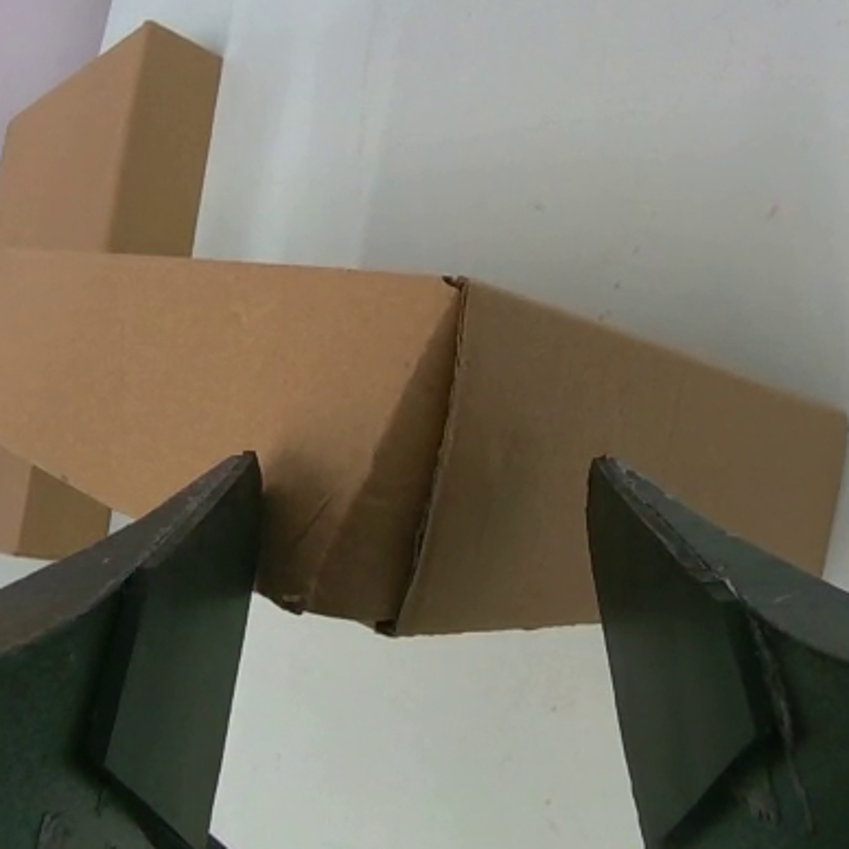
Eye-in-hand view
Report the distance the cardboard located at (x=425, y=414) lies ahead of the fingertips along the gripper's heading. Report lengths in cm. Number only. 0.7
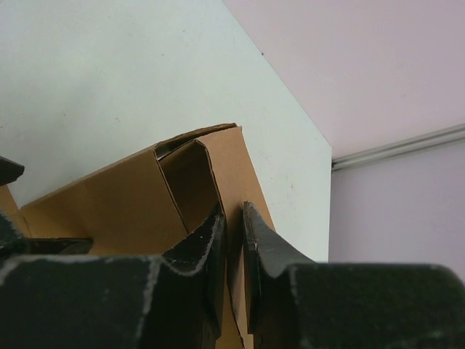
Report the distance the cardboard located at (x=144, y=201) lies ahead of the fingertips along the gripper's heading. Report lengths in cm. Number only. 0.6
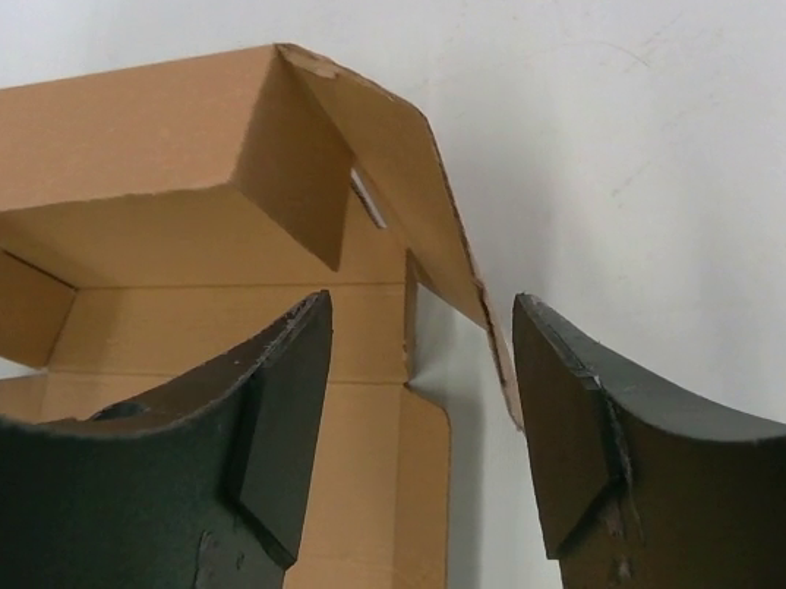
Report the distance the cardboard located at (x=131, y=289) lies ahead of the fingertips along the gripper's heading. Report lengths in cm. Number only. 13.1
